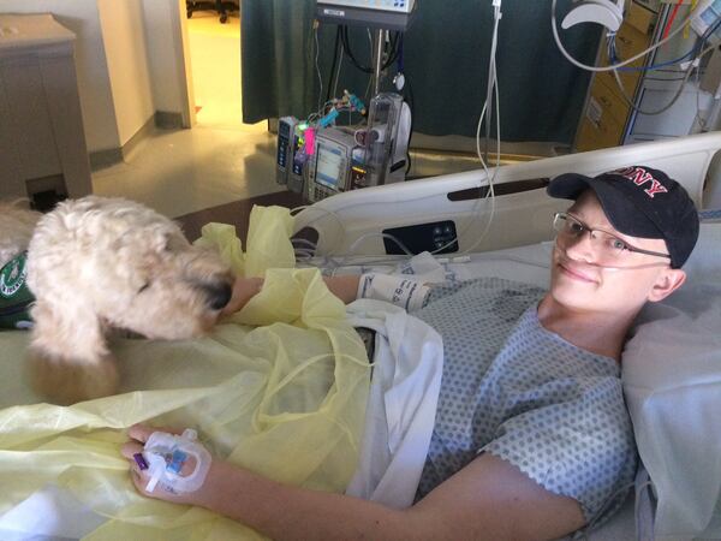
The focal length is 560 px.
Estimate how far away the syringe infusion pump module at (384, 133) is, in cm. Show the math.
Edge pixels: (390, 92), (382, 185)
Actual size ≈ 35.5 cm
Size in pixels = √((390 − 382)² + (185 − 92)²) = 93 px
Depth = focal length × actual size / size in pixels = 560 × 35.5 / 93 = 213.8 cm
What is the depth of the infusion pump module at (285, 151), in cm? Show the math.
Edge pixels: (288, 116), (279, 185)
Actual size ≈ 30.5 cm
Size in pixels = √((288 − 279)² + (185 − 116)²) = 70 px
Depth = focal length × actual size / size in pixels = 560 × 30.5 / 70 = 244.0 cm
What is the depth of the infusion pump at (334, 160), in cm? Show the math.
Edge pixels: (333, 126), (322, 200)
Actual size ≈ 29.5 cm
Size in pixels = √((333 − 322)² + (200 − 126)²) = 75 px
Depth = focal length × actual size / size in pixels = 560 × 29.5 / 75 = 220.3 cm
